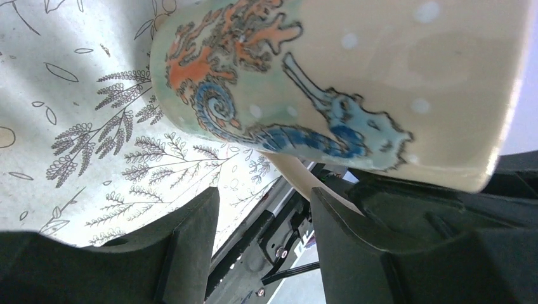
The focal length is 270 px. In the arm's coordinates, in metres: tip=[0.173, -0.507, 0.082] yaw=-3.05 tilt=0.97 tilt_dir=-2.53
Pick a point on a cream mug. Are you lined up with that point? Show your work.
Cream mug: at (368, 85)
Spot straight below the gripper: (190, 156)
Offset right in the picture ≈ -0.020 m, after correcting for the viewing angle (in raw pixels, the point is right of the landing spot)
Offset up in the picture ≈ 0.066 m
Picture right, in the arm's axes = (cos(yaw), sin(yaw)) = (cos(-3.05), sin(-3.05)) = (-0.996, -0.091)
Picture up, in the arm's axes = (-sin(yaw), cos(yaw)) = (0.091, -0.996)
Move = offset right * picture right + offset up * picture up = -0.020 * (-0.996, -0.091) + 0.066 * (0.091, -0.996) = (0.026, -0.064) m
Target = tip + move = (0.173, -0.507) + (0.026, -0.064) = (0.199, -0.571) m
Length of the move = sqrt(0.026^2 + (-0.064)^2) = 0.069 m
Lined up (within 0.02 m)? 0.069 >= 0.02, so no
